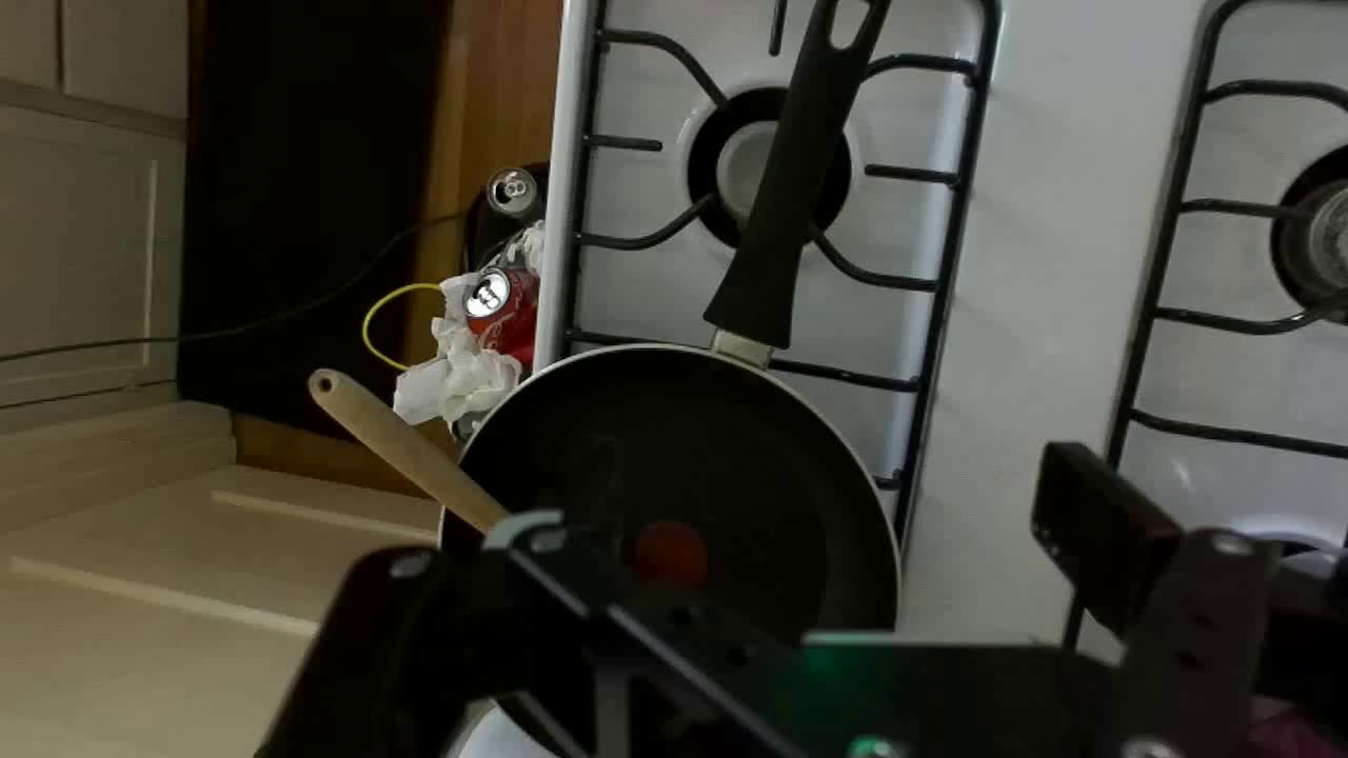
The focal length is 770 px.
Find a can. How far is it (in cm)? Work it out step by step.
Position in the image: (502, 293)
Edges: (495, 350), (505, 267)
Size in the image = √((505 - 495)² + (350 - 267)²) = 84 px
Physical size ≈ 8.0 cm
Depth = focal length · physical size / size in the image = 770 · 8.0 / 84 = 73.3 cm
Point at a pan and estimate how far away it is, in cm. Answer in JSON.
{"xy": [653, 438], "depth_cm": 46.1}
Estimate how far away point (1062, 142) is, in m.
0.43
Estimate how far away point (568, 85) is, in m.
0.48
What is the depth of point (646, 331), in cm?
50.6
